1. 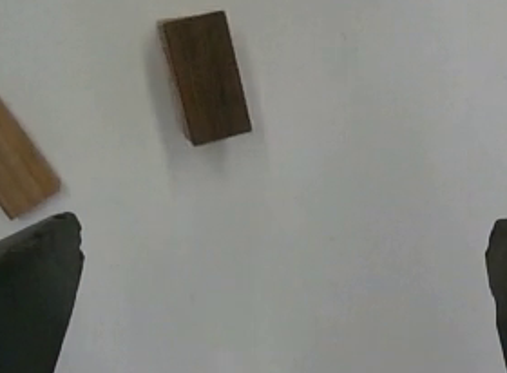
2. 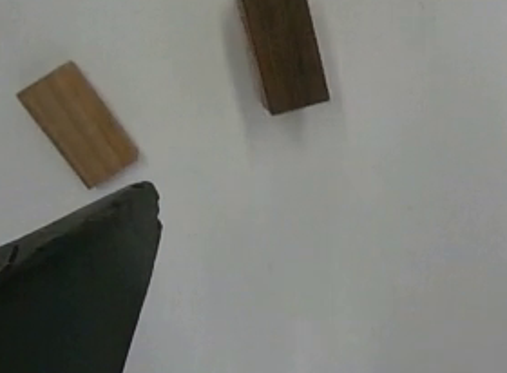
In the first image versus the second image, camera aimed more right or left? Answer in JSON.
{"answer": "right"}
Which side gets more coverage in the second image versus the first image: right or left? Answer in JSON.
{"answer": "left"}
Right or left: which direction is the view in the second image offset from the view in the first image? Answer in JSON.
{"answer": "left"}
